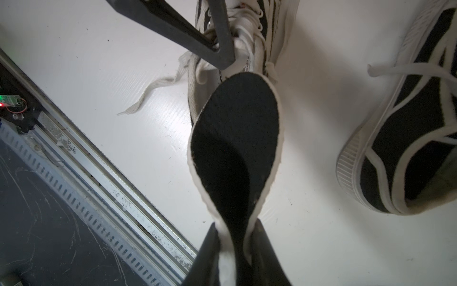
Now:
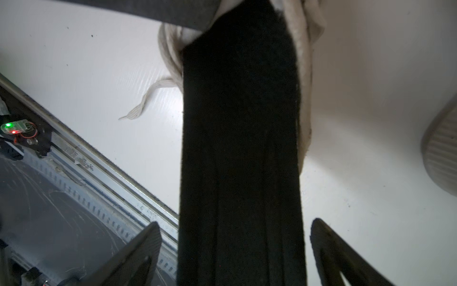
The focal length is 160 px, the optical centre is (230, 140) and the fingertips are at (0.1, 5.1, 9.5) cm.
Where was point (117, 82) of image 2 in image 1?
[121, 80]
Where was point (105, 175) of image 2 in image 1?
[86, 159]
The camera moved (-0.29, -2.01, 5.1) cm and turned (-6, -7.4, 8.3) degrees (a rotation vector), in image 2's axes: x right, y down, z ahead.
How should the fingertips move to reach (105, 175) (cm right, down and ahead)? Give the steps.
Same point in image 1: (86, 159)
Lens distortion: small
With the camera's turn undone = (86, 159) rotated by (6, 7.4, -8.3) degrees = (124, 158)
Parallax in x = 124 - 105 = 19 px
Pixels from centre = 124 - 230 = -106 px
Depth = (focal length * move right - pixels from centre * move ahead) / parallax = (160 * (-0.29) - (-106) * 5.1) / 19 = (-46.4 - (-540.6)) / 19 = 494.2 / 19 = 26.0 cm
Right of the camera: about -20.4 cm
Down from the camera: about 5.3 cm
Offset = (right, down, depth) - fingertips = (-20.4, 5.3, 26.0) - (0.1, 5.1, 9.5) = (-20.5, 0.2, 16.5) cm
Is that point where the fingertips would close? no
